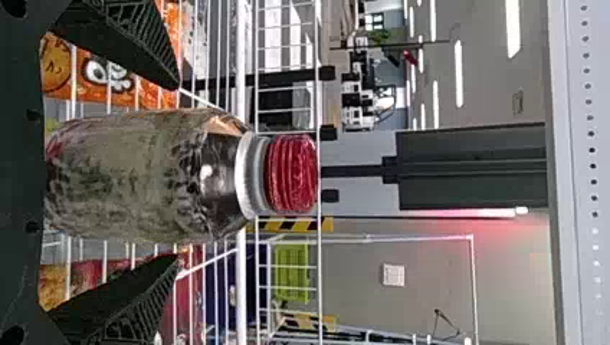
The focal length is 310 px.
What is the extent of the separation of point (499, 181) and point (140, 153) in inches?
51.49

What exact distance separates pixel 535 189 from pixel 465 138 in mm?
305

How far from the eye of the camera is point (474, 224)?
72.09 inches

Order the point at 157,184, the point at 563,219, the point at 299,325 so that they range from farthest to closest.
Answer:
1. the point at 299,325
2. the point at 563,219
3. the point at 157,184

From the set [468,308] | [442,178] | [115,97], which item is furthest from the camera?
[468,308]

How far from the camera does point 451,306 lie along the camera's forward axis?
69.68 inches

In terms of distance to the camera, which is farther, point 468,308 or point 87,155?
point 468,308

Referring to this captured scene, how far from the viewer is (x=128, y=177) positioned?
12.9 centimetres

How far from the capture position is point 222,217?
0.430 feet

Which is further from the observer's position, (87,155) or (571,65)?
(571,65)

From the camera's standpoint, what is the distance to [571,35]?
0.312 m

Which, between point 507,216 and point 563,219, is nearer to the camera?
point 563,219

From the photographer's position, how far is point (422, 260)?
183.0cm

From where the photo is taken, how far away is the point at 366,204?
1946 millimetres

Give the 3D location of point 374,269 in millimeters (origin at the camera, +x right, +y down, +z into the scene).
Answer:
(424, 601, 1898)

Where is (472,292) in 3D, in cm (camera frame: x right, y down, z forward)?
(93.3, 67.7, 172.2)

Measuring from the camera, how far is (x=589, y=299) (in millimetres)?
300

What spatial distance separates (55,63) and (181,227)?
1.162 feet

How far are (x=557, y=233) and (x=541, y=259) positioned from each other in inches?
72.76

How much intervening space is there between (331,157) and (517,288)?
132.1 cm

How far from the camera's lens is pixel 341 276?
194.0 centimetres

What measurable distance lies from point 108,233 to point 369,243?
1.887 m

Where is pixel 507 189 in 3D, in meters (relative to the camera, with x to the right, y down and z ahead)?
(0.757, 0.067, 1.158)
